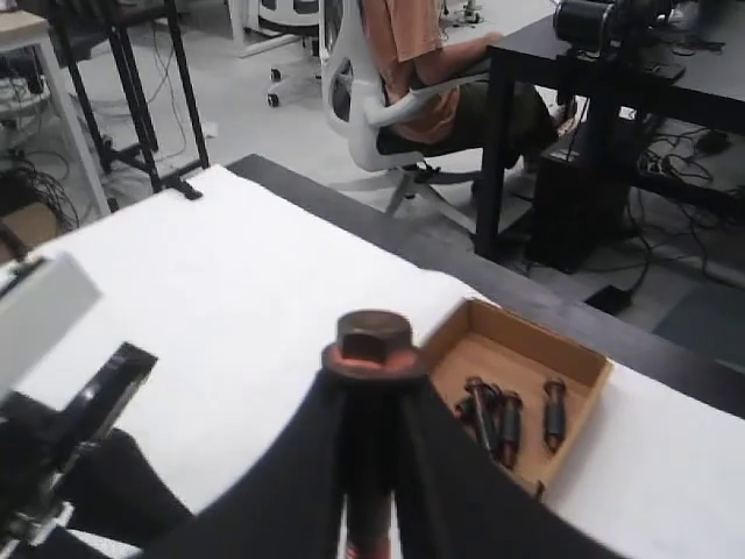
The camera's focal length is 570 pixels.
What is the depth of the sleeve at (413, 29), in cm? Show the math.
Real size ≈ 10.8 cm
Endpoints: (393, 31), (438, 27)
Apparent size = √((438 − 393)² + (31 − 27)²) = 45 px
Depth = focal length × real size ÷ apparent size = 570 × 10.8 ÷ 45 = 136.8 cm
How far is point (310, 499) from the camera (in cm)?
7.3
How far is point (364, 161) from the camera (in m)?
1.606
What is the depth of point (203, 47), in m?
3.627
